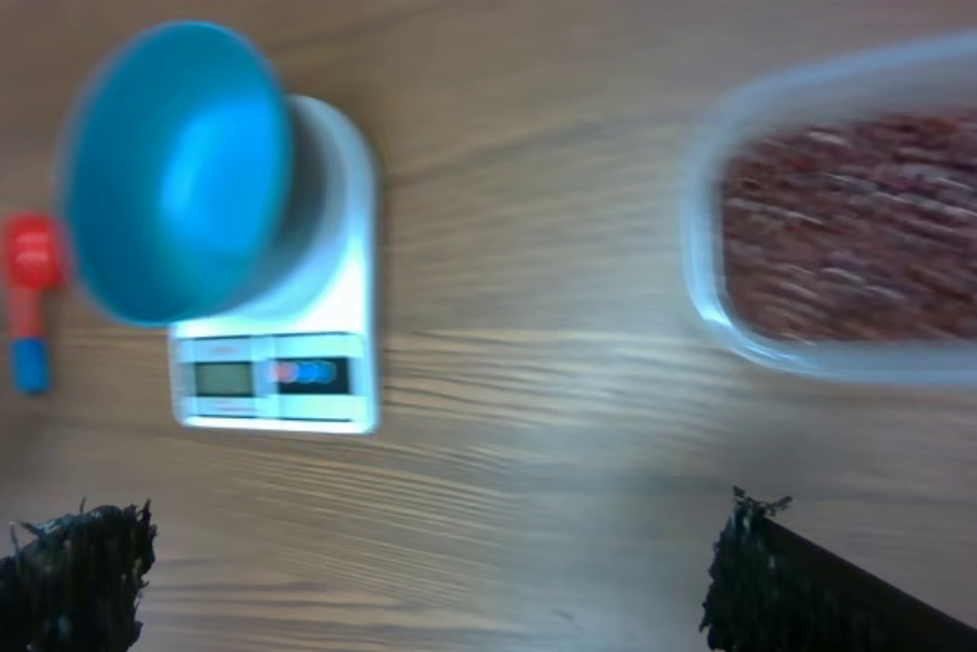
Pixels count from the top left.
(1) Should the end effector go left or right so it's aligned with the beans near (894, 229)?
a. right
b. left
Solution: a
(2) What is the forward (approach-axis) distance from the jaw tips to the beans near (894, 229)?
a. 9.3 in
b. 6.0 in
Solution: b
